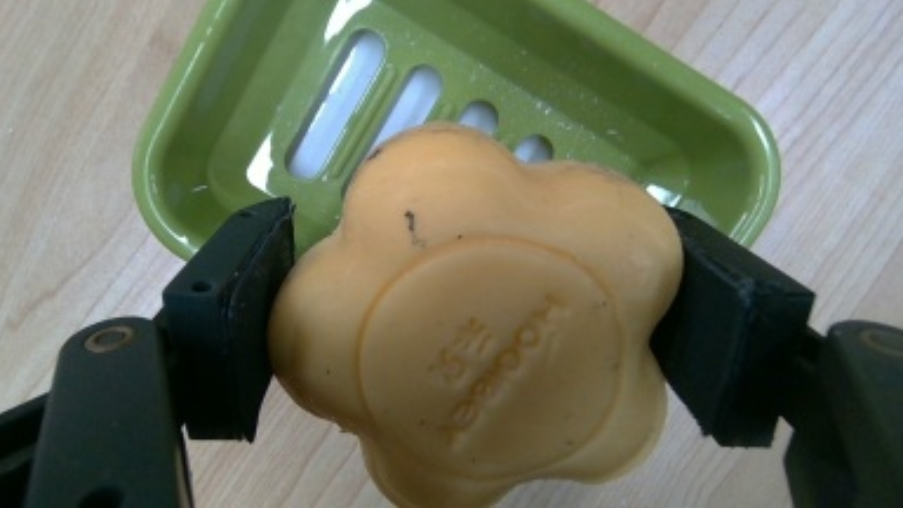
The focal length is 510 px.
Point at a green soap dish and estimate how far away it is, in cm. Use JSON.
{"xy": [360, 41], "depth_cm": 13.2}
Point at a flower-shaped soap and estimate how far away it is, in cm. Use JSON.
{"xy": [469, 311], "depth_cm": 6.2}
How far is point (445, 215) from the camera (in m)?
0.060
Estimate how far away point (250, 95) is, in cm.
12.7
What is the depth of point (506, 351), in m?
0.064
